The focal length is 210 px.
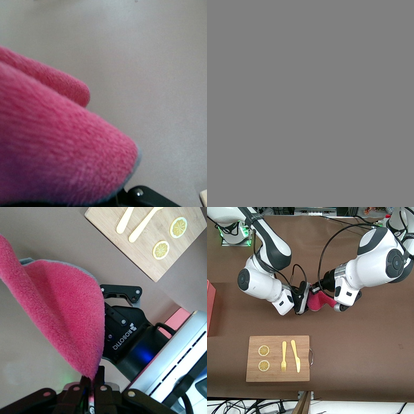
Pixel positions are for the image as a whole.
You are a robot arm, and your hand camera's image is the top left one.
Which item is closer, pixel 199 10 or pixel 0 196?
pixel 0 196

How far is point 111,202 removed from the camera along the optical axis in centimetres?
10.0

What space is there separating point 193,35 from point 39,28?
17.17 inches

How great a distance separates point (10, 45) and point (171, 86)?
484 mm

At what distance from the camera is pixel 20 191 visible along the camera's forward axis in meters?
0.083

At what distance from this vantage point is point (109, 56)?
49.6cm

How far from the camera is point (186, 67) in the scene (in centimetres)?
42.9

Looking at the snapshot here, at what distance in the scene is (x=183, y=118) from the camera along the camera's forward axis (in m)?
0.383

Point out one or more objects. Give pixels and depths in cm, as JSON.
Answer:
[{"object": "cloth", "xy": [19, 143], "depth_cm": 7.6}]

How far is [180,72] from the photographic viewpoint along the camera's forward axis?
0.427m

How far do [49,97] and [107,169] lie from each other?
42mm

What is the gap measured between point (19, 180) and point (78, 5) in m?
0.633

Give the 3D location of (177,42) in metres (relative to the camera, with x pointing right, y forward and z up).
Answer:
(0.170, 0.464, 0.140)

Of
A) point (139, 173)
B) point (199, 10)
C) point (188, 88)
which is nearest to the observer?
point (139, 173)

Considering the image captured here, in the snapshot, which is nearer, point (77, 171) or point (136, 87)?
point (77, 171)

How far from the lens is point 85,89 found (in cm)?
15.5

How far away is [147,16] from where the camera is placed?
0.525 meters

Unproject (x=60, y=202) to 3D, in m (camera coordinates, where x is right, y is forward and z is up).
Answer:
(-0.018, 0.091, -0.043)
